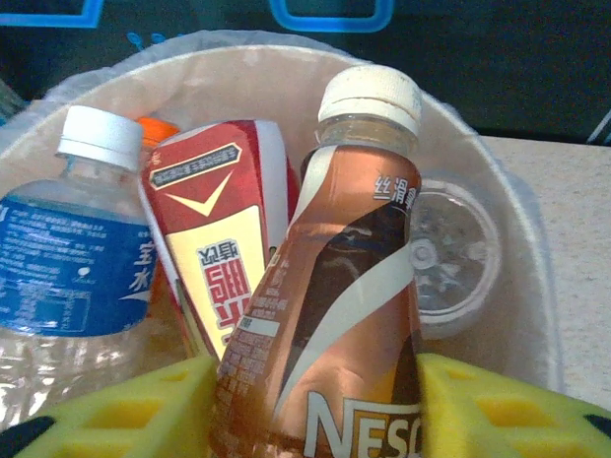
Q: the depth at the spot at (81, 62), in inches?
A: Estimated at 22.6 inches.
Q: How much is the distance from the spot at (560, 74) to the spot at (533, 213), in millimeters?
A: Roughly 154 millimeters.
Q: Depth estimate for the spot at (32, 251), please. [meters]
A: Roughly 0.140 meters.
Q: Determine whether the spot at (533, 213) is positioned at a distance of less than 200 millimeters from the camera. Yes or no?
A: no
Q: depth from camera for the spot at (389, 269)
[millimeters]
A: About 88 millimeters from the camera.
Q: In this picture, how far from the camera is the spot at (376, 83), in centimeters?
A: Around 10.2 centimeters.
